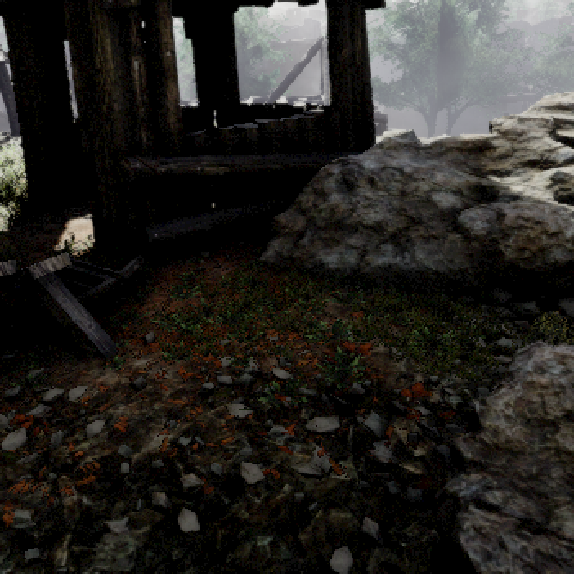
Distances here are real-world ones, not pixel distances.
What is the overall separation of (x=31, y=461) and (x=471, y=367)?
253 cm

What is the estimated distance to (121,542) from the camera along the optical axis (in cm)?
222

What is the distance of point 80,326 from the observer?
3491 millimetres

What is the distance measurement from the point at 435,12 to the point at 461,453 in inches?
1504

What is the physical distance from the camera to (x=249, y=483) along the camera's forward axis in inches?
94.0

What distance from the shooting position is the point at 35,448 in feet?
8.87

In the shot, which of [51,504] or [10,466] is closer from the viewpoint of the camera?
[51,504]

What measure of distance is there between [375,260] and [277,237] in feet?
3.33

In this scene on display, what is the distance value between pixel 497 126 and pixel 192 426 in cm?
426

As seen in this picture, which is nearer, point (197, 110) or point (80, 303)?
point (80, 303)

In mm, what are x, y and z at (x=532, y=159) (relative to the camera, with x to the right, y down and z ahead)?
(2240, -1197, 5002)

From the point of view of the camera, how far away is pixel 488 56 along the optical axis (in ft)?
117

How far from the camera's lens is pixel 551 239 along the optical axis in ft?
13.5

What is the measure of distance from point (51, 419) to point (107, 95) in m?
3.13

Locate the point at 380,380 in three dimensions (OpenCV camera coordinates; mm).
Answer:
(535, 541, 3213)

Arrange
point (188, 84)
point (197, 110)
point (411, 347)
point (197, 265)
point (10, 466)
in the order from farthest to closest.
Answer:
point (188, 84)
point (197, 110)
point (197, 265)
point (411, 347)
point (10, 466)

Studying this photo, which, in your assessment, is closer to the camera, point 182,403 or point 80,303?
point 182,403

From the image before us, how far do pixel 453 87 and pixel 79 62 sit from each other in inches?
1288

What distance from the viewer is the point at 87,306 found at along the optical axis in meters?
4.08

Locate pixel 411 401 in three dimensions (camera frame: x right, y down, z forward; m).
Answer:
(0.67, 0.62, 3.03)

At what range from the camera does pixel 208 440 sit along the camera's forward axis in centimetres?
273

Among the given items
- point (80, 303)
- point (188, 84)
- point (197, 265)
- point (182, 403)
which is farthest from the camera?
point (188, 84)

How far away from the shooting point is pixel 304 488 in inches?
96.5
